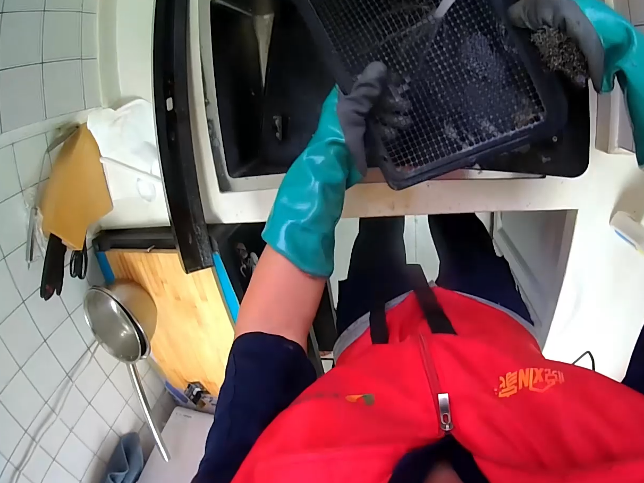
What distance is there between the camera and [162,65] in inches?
18.39

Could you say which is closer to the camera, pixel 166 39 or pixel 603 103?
pixel 603 103

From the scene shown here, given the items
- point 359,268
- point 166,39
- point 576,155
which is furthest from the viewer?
point 359,268

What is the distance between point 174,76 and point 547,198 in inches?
27.03

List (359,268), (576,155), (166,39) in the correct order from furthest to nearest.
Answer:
(359,268) > (166,39) > (576,155)

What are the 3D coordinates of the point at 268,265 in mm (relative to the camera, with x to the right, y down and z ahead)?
(-65, 29, 389)

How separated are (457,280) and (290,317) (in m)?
0.433

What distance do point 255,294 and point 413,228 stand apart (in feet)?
3.484

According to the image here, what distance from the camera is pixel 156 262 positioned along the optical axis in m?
0.627

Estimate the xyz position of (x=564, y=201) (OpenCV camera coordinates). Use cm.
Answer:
(43.0, -6.8, 46.4)

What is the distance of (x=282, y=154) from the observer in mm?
619

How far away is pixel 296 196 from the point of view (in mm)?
404

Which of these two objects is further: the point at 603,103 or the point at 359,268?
the point at 359,268

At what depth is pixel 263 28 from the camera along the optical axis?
591 mm

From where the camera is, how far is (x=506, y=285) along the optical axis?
24.77 inches

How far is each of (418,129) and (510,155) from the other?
5.78 inches

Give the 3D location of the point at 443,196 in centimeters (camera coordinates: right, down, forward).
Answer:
(19.8, -7.4, 50.8)

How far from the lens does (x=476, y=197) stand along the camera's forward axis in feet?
1.630

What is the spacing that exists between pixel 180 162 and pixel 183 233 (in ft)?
0.414

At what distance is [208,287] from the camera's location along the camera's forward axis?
0.622 m

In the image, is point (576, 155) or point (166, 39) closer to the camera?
point (576, 155)

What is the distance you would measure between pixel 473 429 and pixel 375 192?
0.433 meters

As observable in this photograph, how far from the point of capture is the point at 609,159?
0.395m
